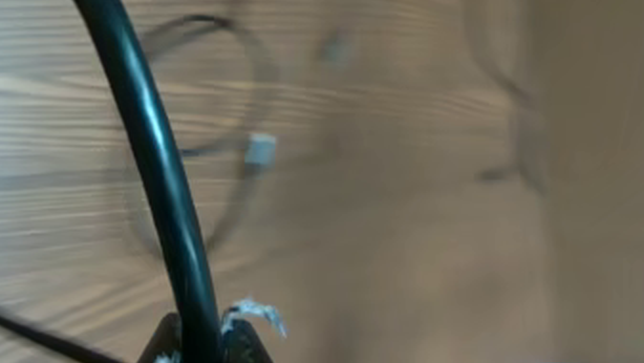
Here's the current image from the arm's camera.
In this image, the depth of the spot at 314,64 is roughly 0.661 m.
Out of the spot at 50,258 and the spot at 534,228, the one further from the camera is the spot at 534,228.
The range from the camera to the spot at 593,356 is 1.060 m.
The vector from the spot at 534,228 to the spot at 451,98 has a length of 0.296 m.
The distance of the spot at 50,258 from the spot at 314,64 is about 0.346 m.
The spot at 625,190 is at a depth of 1.006 m.
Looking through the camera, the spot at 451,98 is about 0.870 m away.
